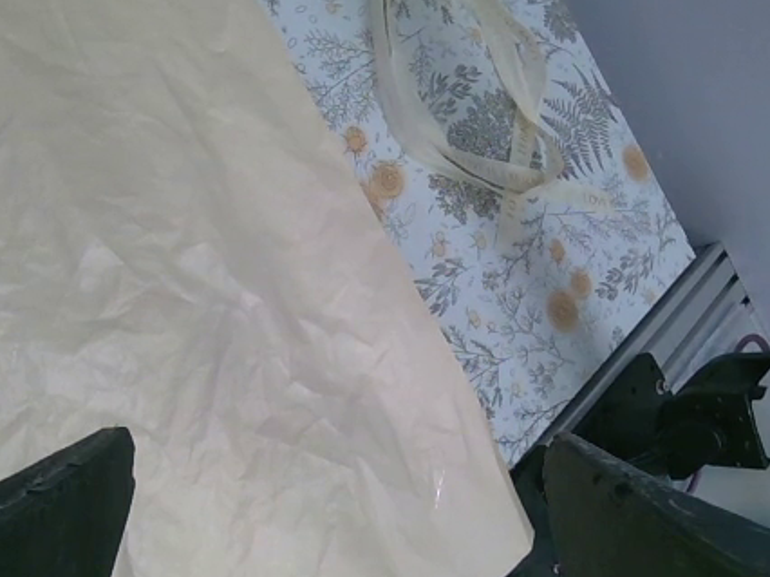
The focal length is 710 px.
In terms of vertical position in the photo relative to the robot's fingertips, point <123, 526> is further down.
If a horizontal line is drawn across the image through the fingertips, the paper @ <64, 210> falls above it.
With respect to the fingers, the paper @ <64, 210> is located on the left.
